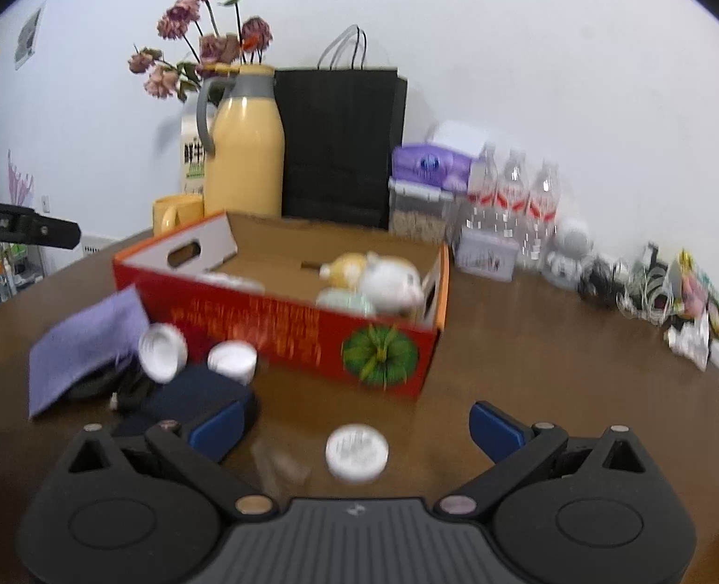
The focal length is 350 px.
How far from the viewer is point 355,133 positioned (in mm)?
565

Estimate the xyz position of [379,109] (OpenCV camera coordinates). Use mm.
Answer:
(34, -310, 531)

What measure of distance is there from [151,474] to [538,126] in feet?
2.38

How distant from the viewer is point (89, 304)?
342 millimetres

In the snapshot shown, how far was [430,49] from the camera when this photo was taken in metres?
0.55

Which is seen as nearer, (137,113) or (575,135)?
(575,135)

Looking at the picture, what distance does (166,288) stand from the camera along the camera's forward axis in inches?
11.11

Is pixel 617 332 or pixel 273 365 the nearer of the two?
pixel 273 365

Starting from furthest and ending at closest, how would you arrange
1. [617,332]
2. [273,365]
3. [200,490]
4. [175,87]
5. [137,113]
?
[137,113] → [175,87] → [617,332] → [273,365] → [200,490]

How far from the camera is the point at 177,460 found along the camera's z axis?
6.4 centimetres

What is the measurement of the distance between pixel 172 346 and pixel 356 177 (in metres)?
0.46

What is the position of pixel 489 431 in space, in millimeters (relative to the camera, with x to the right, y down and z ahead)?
(47, 49, 111)

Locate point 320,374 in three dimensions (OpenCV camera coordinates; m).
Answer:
(-0.032, 0.068, 0.279)

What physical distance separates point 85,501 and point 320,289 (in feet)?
1.31

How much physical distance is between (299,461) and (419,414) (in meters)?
0.10

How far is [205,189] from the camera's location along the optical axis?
20.98 inches

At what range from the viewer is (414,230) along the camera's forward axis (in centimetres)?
57.7

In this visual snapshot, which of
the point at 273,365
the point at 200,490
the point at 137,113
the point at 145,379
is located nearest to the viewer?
the point at 200,490

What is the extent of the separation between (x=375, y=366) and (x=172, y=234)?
30.2 centimetres

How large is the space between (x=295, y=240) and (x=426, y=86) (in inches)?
16.29

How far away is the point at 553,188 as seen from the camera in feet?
1.84

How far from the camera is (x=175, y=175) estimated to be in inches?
32.93

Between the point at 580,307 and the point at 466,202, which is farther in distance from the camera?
the point at 466,202
